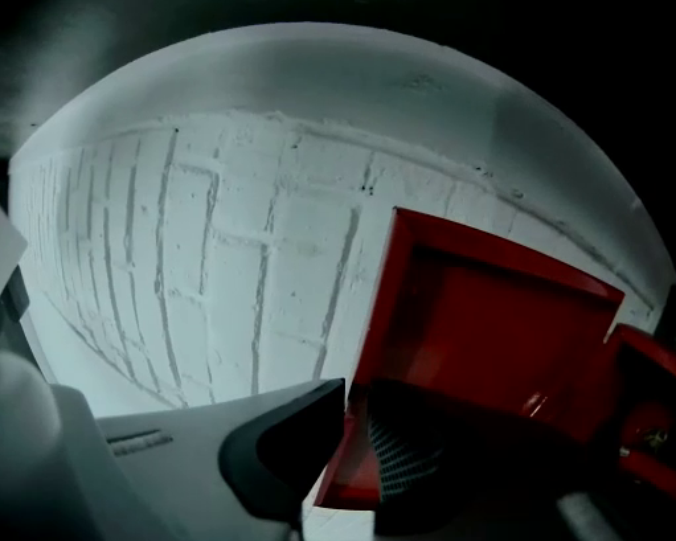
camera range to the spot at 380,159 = 16.0cm
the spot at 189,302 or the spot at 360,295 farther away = The spot at 189,302
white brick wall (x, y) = 200,241
